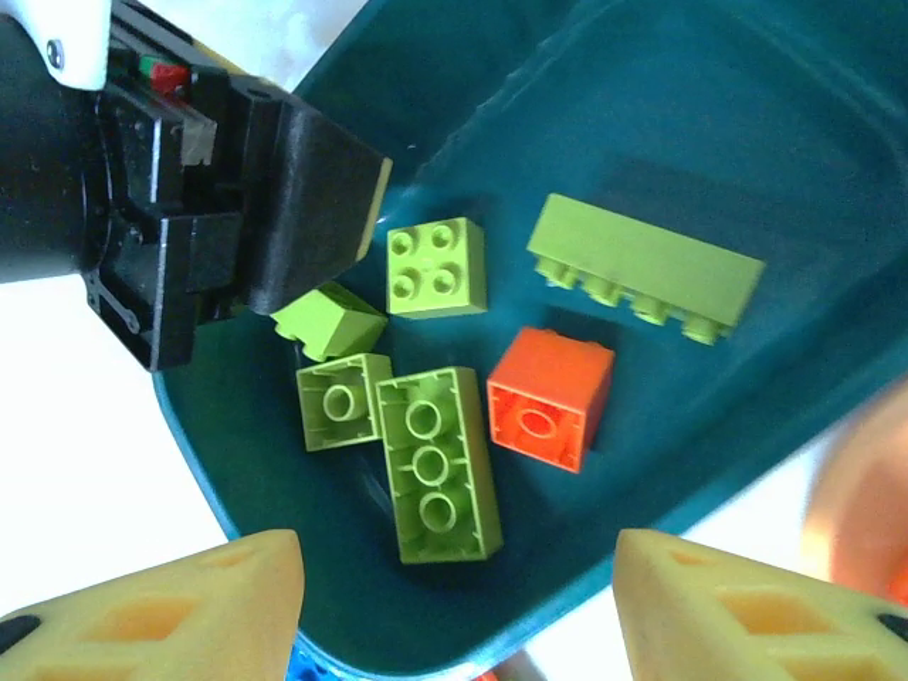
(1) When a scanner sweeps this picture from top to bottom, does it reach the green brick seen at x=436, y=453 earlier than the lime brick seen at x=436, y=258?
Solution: No.
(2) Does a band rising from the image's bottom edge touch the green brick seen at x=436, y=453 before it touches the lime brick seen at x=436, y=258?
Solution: Yes.
